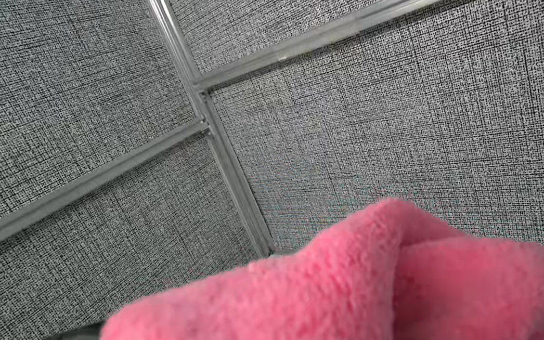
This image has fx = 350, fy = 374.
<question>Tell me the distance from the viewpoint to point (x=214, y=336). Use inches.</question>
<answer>2.6</answer>
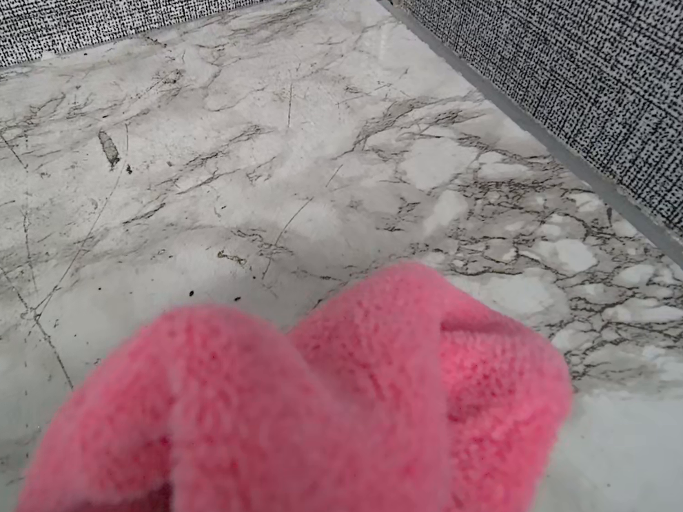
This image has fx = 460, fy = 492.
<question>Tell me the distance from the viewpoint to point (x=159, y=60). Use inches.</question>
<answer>15.9</answer>
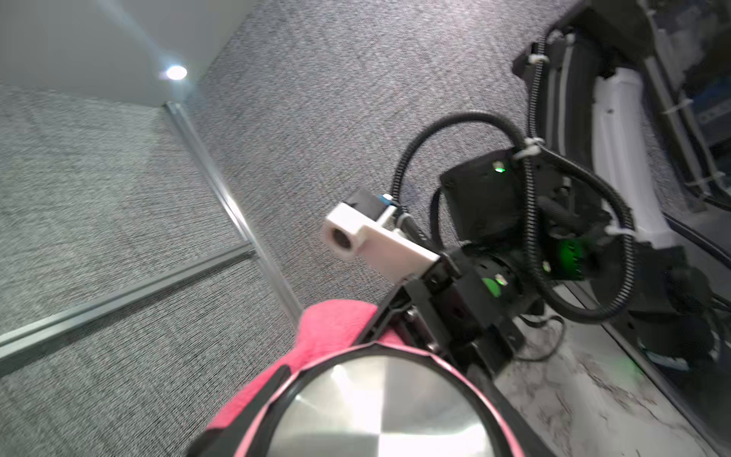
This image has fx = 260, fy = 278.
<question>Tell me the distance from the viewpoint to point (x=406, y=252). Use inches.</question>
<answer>7.1</answer>
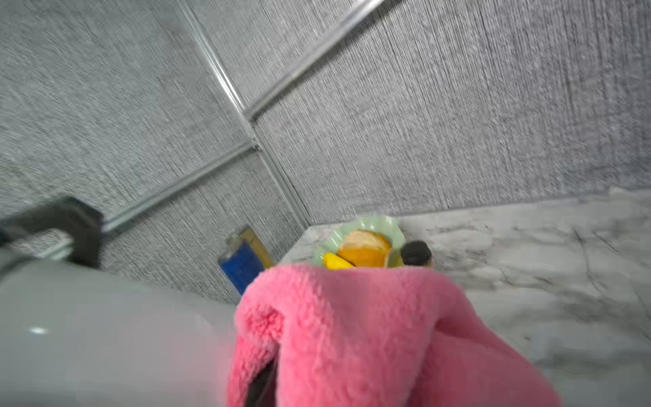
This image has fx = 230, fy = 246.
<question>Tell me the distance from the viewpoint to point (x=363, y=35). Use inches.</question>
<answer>20.1</answer>
